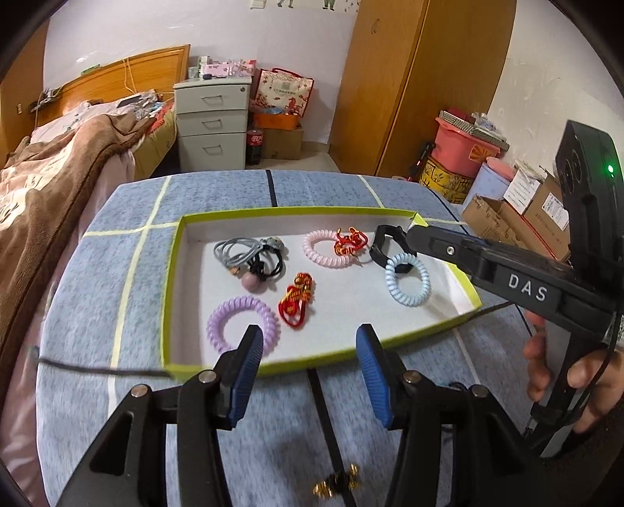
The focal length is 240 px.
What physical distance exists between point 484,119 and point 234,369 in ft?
4.295

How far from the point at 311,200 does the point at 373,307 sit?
166 millimetres

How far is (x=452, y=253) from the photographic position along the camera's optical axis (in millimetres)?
127

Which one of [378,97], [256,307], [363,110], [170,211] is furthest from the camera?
[363,110]

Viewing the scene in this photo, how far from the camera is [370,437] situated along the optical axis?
0.135 m

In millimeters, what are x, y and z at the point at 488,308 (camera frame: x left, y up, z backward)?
(-224, -49, -235)

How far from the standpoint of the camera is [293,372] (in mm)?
162

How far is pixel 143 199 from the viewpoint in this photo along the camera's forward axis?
0.262m

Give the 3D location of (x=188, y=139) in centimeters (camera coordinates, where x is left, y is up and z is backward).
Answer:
(63.6, 68.7, -102.4)

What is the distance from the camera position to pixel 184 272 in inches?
7.71

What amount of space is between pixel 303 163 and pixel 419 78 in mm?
982

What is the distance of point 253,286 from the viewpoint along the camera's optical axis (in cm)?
19.4

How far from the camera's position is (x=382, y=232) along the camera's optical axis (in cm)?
25.8

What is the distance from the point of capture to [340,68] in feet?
3.992

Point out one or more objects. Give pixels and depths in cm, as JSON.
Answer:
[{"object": "green-edged tray", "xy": [170, 281], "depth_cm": 16.0}]

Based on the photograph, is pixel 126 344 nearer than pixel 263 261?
Yes

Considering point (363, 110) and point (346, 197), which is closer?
point (346, 197)

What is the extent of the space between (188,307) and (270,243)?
9.5 cm
